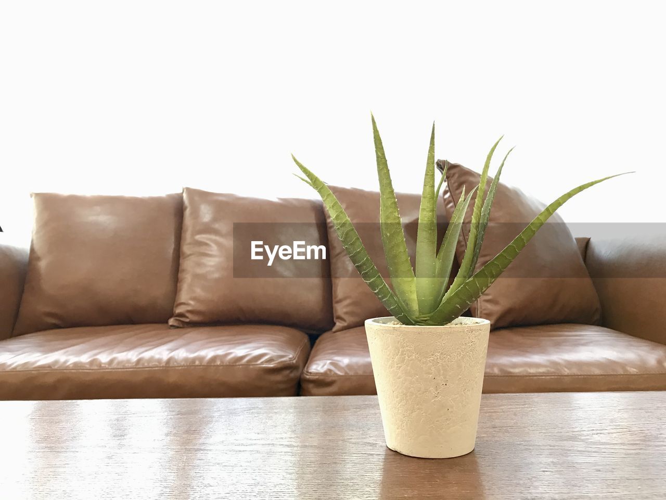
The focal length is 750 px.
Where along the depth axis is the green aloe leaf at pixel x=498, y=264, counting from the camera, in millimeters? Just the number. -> 762
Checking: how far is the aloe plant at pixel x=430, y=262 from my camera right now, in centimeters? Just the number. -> 79.5
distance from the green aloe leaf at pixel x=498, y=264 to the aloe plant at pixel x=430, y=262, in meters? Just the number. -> 0.073
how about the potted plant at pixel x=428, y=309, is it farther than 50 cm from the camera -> Yes
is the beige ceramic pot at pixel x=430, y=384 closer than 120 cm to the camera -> Yes
